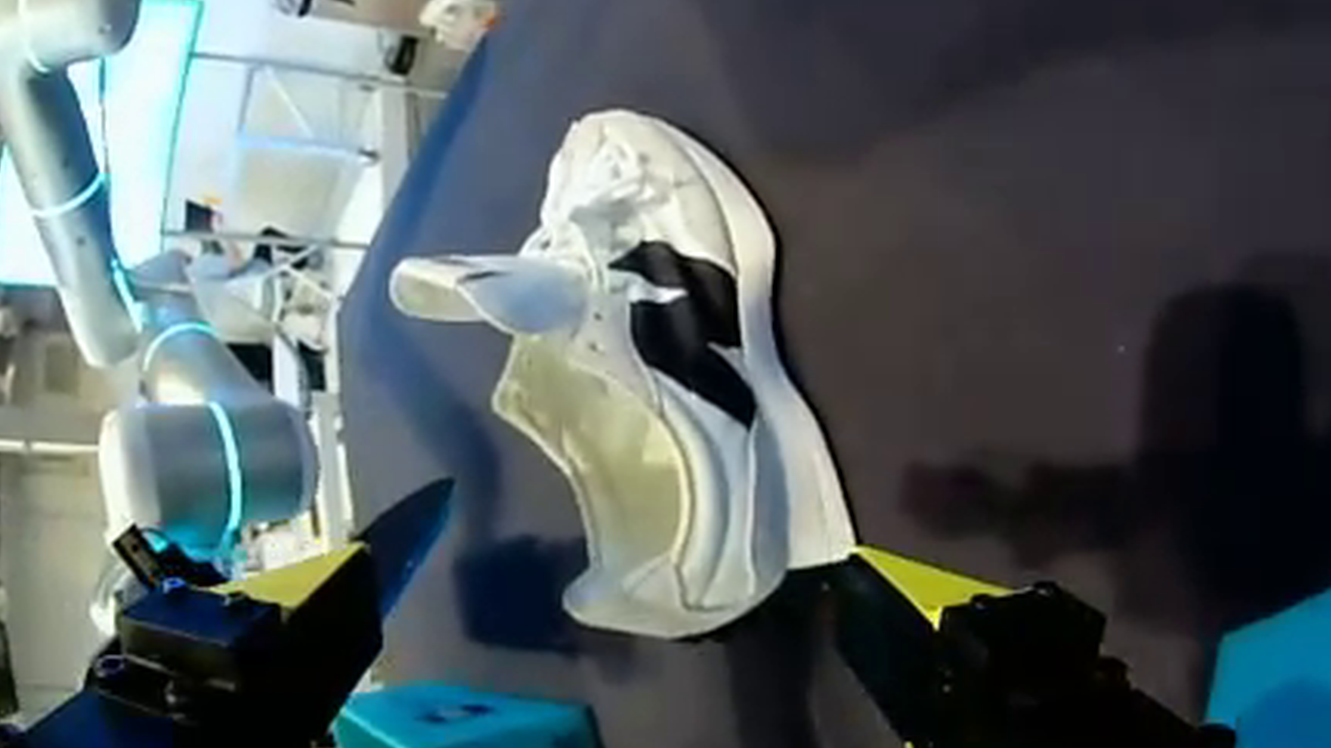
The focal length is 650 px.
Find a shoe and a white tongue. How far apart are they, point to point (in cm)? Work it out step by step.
Shoe: at (650, 381), depth ~ 25.8 cm
White tongue: at (517, 295), depth ~ 25.6 cm
Offset in the image plane ~ 6.2 cm
Depth offset = 25.8 - 25.6 = 0.2 cm
Straight-line distance = sqrt(offset in the image plane**2 + depth offset**2) = sqrt(6.2**2 + 0.2**2) = 6.2 cm
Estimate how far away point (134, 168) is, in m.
1.67
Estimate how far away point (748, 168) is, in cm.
33.8
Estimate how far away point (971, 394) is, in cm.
23.1
